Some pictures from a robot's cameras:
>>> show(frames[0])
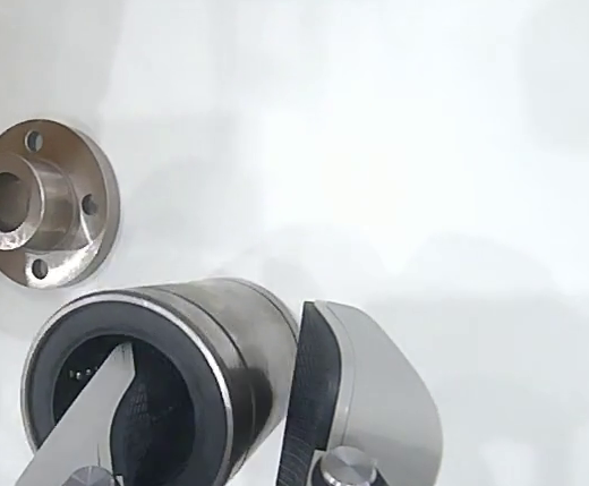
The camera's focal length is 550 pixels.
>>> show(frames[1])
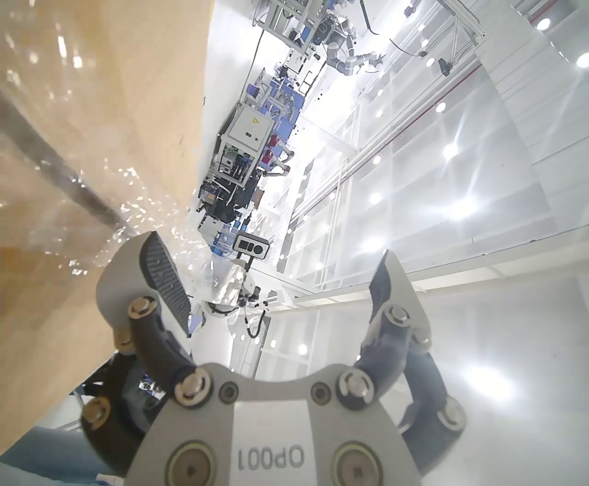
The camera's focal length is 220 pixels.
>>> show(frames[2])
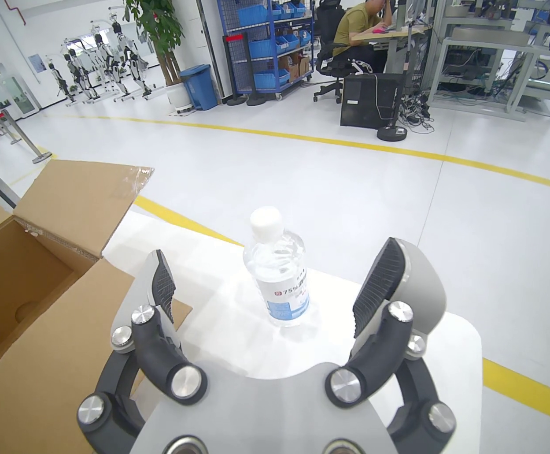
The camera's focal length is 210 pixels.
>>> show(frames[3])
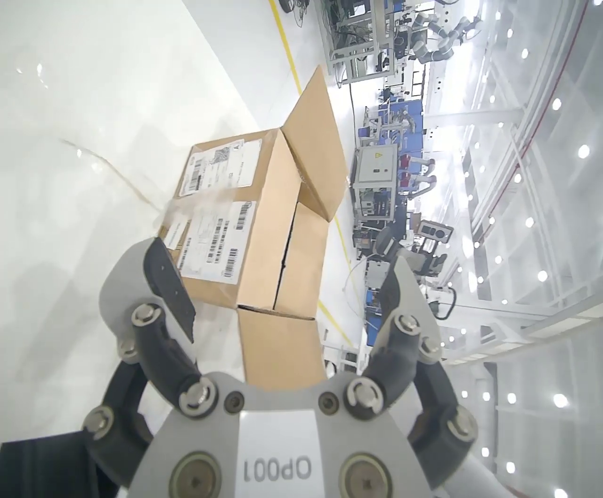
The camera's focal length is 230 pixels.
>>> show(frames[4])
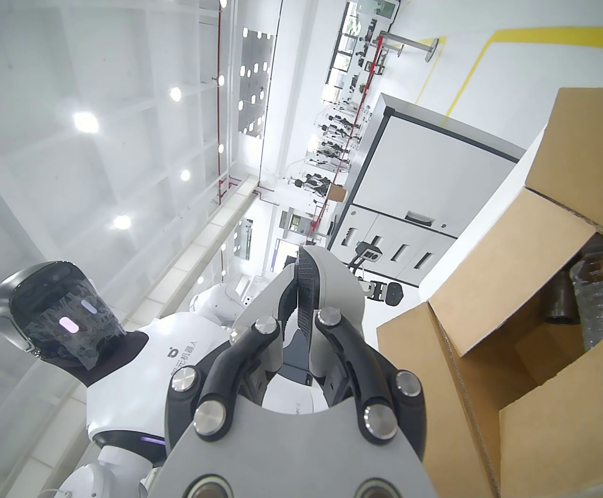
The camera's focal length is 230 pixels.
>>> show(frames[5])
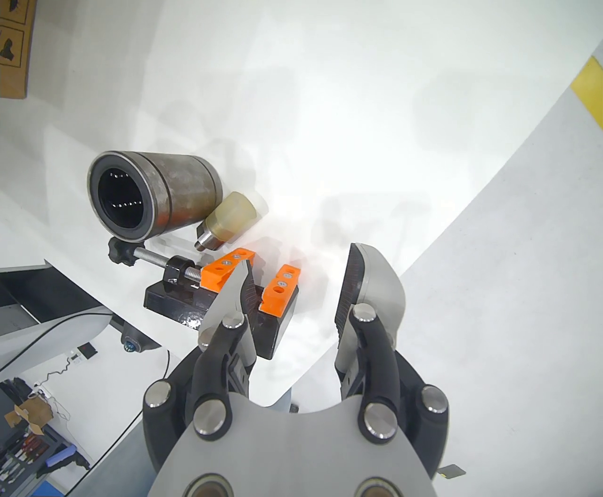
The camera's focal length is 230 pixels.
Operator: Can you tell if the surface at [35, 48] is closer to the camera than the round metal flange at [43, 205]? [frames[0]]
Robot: Nope
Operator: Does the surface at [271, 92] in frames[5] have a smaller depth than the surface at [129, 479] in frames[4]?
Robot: Yep
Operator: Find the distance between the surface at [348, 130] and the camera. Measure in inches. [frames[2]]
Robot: 90.1 inches
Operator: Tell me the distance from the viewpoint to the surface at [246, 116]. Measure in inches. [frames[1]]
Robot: 178.2 inches
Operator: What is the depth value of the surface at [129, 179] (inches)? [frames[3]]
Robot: 11.0 inches
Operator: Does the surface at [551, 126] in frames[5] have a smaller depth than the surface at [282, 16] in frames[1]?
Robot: Yep
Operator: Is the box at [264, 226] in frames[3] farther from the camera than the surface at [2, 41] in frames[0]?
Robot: Yep
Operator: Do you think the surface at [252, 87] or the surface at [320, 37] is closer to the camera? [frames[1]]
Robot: The surface at [320, 37]
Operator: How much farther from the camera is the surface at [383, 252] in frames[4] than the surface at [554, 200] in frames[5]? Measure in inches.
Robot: 18.8 inches
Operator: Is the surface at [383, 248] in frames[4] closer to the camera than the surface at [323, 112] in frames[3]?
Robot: Nope
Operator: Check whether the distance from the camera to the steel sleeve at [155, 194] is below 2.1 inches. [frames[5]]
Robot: Nope
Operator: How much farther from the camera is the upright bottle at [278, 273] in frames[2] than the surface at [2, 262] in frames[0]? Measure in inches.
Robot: 1.3 inches
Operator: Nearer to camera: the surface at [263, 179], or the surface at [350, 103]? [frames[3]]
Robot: The surface at [263, 179]
